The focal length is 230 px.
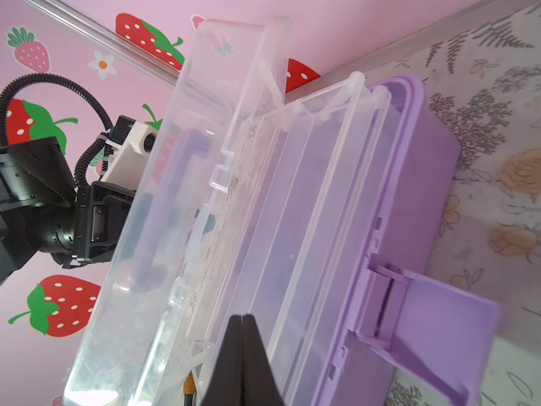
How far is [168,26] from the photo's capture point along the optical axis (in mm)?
428

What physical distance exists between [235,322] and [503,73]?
237mm

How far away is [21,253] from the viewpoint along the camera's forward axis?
0.220 m

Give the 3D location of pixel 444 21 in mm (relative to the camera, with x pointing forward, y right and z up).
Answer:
(250, 171, 170)

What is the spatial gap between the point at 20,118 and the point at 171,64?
0.379 meters

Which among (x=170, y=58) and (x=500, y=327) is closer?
(x=500, y=327)

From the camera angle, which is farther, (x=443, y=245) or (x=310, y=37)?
(x=310, y=37)

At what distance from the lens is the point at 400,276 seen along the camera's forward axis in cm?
13.5

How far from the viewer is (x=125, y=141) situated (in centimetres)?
23.2

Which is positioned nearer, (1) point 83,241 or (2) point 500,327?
(2) point 500,327

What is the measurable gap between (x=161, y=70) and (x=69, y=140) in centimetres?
29.2

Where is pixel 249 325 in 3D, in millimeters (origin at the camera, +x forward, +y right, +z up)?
(85, -8, -42)

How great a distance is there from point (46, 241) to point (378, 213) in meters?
0.321

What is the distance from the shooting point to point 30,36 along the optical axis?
18.22 inches

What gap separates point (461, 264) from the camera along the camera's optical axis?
167mm

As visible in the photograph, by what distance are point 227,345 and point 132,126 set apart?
24.4cm

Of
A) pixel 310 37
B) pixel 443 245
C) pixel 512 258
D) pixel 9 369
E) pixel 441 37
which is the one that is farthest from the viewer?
pixel 9 369

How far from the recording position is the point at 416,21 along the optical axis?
263mm

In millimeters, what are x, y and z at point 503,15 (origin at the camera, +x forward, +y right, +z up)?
(198, 176, 135)

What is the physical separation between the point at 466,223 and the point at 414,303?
0.077 meters

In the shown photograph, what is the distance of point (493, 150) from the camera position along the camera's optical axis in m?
0.173

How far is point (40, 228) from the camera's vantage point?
227mm

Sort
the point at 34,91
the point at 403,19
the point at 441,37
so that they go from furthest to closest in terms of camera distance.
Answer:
1. the point at 34,91
2. the point at 403,19
3. the point at 441,37
